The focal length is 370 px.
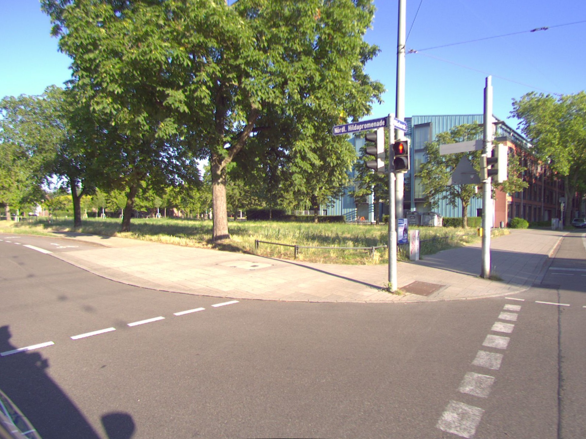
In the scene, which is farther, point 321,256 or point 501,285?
point 321,256

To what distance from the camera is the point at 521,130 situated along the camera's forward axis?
148 ft

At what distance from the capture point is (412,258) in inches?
452

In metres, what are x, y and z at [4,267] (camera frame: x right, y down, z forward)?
(-7.84, 1.28, 9.81)

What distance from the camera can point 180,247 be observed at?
14030 millimetres

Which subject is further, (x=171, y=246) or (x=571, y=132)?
(x=571, y=132)

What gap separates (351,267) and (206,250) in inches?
226

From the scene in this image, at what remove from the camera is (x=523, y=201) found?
164 feet

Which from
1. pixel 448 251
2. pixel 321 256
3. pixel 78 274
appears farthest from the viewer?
pixel 448 251

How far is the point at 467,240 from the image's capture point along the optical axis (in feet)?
65.4

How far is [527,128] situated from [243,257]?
153 ft

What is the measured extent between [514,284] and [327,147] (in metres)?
7.46

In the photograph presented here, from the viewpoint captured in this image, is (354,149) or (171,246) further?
(171,246)

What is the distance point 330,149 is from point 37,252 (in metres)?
11.3

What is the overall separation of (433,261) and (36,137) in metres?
26.2

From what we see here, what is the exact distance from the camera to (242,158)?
1495 centimetres

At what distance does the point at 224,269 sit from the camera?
8.89 m

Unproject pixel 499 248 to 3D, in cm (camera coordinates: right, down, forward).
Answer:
(906, 123, 1616)

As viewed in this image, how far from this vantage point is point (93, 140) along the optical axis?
1850 cm

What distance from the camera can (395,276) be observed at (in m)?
8.32

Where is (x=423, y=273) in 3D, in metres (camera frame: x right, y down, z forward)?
(3.19, 1.27, 9.00)

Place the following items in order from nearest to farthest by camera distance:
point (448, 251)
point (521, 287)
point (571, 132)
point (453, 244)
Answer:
point (521, 287) → point (448, 251) → point (453, 244) → point (571, 132)

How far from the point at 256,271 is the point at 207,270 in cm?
122
